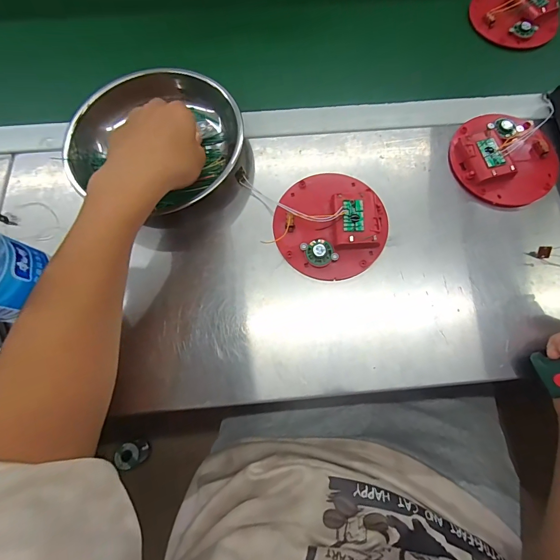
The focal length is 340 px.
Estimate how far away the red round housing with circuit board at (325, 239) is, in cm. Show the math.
Endpoints: (272, 226), (388, 226)
True size: about 12.5 cm
Size in the image = 388 - 272 = 116 px
Depth = focal length * true size / size in the image = 340 * 12.5 / 116 = 36.6 cm
